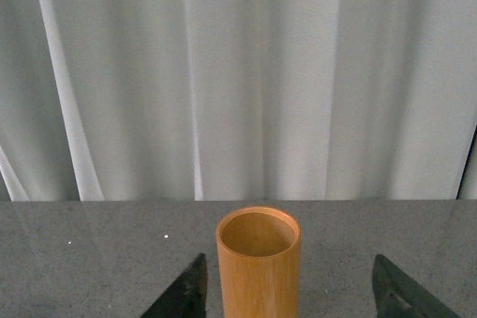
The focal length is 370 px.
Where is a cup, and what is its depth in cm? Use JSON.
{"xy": [259, 238], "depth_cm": 41.1}
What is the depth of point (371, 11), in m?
0.504
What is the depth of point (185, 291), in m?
0.088
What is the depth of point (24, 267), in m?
0.510
